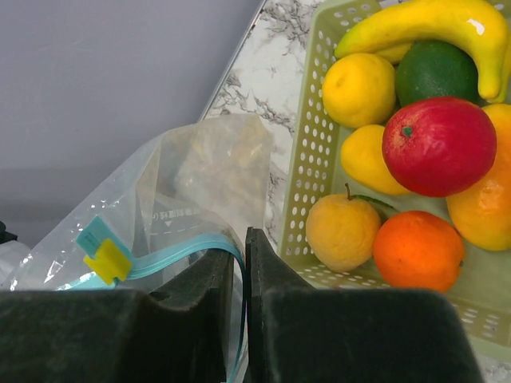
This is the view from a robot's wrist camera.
Please provide the camera-relative position of the red apple as an (x, y, z) triple in centimetres, using the convention x right, y down, z forward. Answer: (12.4, -3.2, 21.2)
